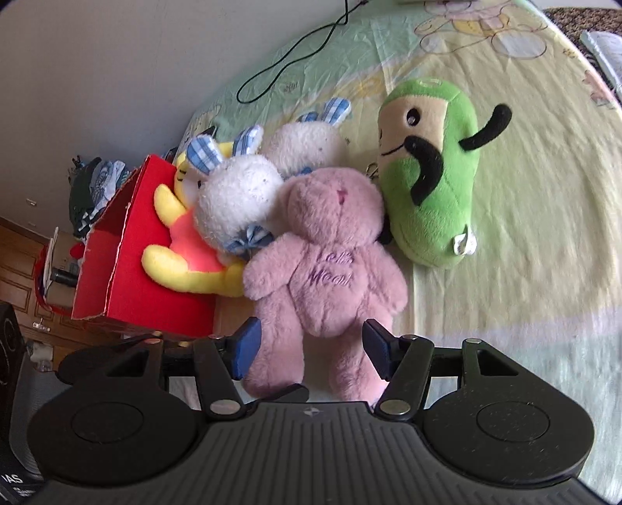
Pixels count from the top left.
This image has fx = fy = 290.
Question: So how far away from us is the spot at column 183, row 253 in this picture? [m] Round it. Number only.
Answer: 0.26

Question: Camera distance of the green plush at column 432, row 183? [m] Round it. Number only.
Answer: 0.14

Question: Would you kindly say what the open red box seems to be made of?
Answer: The red box seems to be made of cardboard.

Question: Along the viewing direction, how far away is the pink teddy bear at column 327, row 256? [m] Round it. Number only.
Answer: 0.17

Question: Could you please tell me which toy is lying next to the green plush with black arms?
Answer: The pink teddy bear is lying next to the green plush.

Question: For my depth test, please say which of the spot at pixel column 518, row 108 and the spot at pixel column 139, row 75 is the farther object.
Answer: spot at pixel column 139, row 75

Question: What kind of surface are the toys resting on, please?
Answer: They are resting on a pale, pastel-patterned sheet that looks like bedding.

